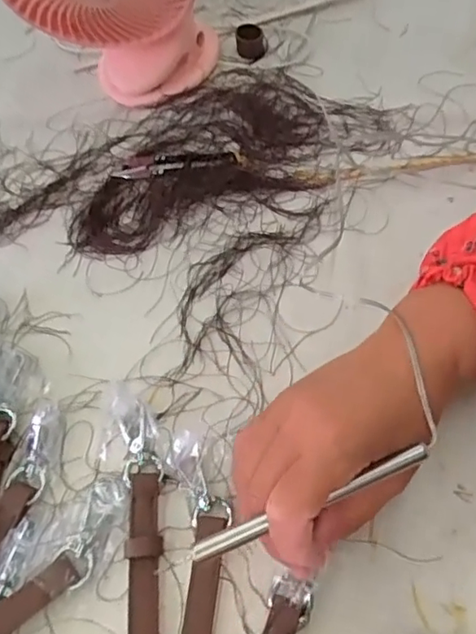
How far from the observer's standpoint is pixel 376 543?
1.000 ft

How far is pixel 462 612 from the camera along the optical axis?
286 mm

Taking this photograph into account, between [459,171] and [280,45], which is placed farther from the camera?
[280,45]

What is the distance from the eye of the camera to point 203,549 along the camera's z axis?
10.36 inches

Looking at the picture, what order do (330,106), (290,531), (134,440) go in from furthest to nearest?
(330,106) → (134,440) → (290,531)

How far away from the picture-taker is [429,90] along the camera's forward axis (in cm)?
46.7

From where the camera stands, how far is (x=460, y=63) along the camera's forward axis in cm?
48.0

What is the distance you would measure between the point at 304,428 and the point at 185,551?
10.6 cm

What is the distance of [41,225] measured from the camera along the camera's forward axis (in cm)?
44.2

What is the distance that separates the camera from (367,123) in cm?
46.3

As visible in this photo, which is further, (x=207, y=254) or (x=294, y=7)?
(x=294, y=7)

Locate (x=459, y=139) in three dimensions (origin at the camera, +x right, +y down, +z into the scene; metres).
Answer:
(0.176, -0.141, 0.432)

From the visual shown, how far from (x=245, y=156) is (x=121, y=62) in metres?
0.136

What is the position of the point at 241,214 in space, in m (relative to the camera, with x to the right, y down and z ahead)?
(0.003, -0.077, 0.425)

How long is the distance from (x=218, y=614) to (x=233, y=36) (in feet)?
1.518

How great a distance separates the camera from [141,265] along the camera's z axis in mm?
413

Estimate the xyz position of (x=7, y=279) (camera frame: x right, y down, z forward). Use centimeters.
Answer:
(-16.5, -2.8, 42.0)

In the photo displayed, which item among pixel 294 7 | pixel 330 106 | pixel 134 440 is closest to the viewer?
pixel 134 440

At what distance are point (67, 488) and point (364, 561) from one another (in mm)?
175

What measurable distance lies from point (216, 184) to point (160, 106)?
96 mm

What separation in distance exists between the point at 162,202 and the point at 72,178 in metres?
0.085

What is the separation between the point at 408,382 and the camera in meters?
0.285
